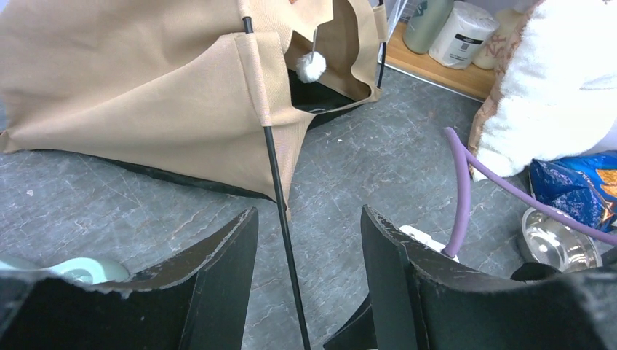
- forward fingertip travel left to the black pole at pixel (247, 21): 162 millimeters
- L/R of the pet tent at pixel (153, 85) w.r.t. gripper: left
- tool tip to the pet tent at pixel (153, 85) along axis: 161 millimeters
- the black pole at pixel (247, 21) L/R of the jaws: left
